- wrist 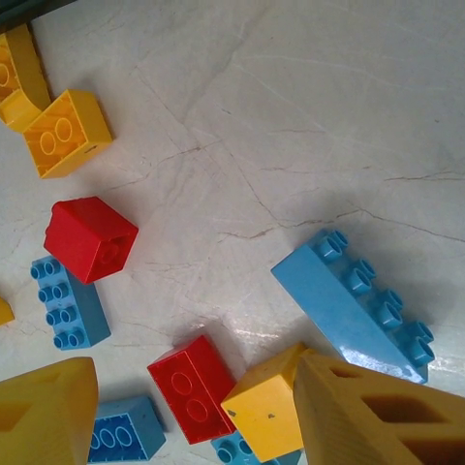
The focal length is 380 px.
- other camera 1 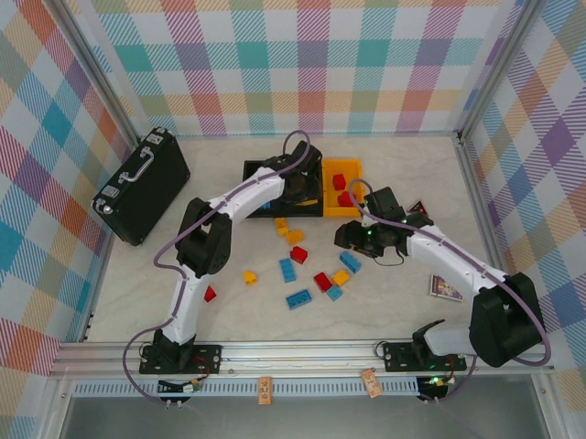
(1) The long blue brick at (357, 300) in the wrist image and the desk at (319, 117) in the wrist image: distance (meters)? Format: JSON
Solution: {"value_m": 0.078}
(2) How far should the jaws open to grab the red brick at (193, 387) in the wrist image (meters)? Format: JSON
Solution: {"value_m": 0.039}
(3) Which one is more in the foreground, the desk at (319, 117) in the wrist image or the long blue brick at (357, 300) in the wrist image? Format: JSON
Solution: {"value": "long blue brick"}
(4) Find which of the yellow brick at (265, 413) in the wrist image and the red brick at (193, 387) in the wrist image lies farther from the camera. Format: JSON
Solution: {"value": "red brick"}
